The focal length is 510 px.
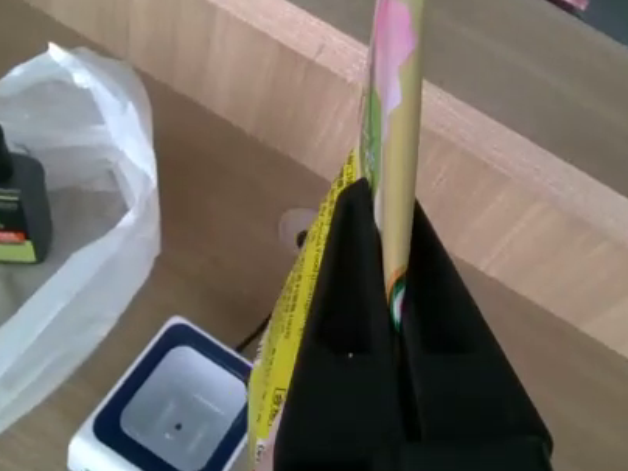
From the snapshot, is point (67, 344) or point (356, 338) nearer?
point (356, 338)

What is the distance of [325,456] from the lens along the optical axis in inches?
2.48

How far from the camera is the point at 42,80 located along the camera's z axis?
1.188 feet

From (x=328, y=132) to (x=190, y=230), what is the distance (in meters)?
0.165

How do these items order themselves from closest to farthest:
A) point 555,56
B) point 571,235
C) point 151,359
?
point 555,56 → point 151,359 → point 571,235

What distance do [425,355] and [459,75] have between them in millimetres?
189

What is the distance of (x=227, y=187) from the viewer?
1.685ft

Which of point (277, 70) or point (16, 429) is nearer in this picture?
point (16, 429)

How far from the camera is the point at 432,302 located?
3.26 inches

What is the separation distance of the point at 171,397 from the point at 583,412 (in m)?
0.393

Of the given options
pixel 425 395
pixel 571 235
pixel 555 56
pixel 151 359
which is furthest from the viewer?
pixel 571 235

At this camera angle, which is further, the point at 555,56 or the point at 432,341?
the point at 555,56

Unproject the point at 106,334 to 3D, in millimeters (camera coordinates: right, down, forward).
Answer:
(-153, 73, 376)

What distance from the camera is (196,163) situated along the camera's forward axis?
20.39 inches

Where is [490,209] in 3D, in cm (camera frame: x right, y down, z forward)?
(16.7, -2.6, 47.4)

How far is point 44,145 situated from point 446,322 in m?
0.419

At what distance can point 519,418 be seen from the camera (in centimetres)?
6.5

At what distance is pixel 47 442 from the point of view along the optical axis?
356mm

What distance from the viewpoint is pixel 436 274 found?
86 millimetres

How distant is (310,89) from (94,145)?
0.648 ft

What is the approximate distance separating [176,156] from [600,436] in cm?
50.0

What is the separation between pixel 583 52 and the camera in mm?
287

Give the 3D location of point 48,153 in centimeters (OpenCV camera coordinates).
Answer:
(-22.0, -6.9, 42.0)
